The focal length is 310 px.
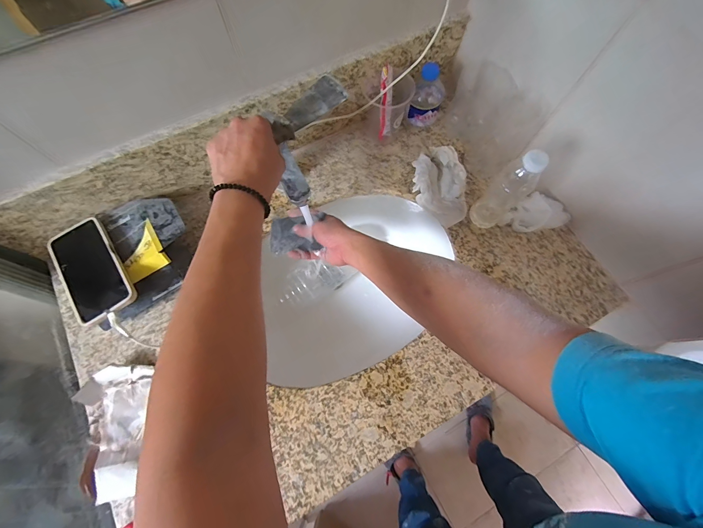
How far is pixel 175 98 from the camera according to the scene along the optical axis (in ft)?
1.488

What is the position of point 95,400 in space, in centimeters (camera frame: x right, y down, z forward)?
(-41.0, 21.9, 49.1)

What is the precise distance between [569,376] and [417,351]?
12.13 inches

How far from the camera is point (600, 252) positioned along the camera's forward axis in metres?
0.582

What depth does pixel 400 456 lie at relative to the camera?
1172 millimetres

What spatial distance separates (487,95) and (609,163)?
0.260 m

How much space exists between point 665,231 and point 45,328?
1.026 m

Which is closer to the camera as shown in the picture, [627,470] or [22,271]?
[627,470]

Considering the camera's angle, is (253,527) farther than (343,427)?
No

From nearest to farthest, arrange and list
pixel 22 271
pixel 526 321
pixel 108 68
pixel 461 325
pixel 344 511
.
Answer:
1. pixel 526 321
2. pixel 461 325
3. pixel 108 68
4. pixel 22 271
5. pixel 344 511

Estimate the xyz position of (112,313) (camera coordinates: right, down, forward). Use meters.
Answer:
(-0.353, 0.073, 0.453)

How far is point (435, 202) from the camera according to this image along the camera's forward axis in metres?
0.594

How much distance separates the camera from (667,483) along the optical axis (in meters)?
0.180

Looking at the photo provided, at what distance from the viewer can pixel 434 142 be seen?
2.163 feet

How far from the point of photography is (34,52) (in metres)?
0.350

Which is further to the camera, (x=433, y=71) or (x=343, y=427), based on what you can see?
(x=433, y=71)

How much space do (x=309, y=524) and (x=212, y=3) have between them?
1473 mm

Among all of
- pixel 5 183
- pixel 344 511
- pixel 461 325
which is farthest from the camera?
pixel 344 511

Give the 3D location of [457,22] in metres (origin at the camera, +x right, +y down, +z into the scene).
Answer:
(0.195, -0.445, 0.563)

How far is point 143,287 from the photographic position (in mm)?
509

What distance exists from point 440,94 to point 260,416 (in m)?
0.662

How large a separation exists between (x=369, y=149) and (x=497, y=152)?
0.881ft

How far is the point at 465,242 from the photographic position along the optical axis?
58.7 centimetres
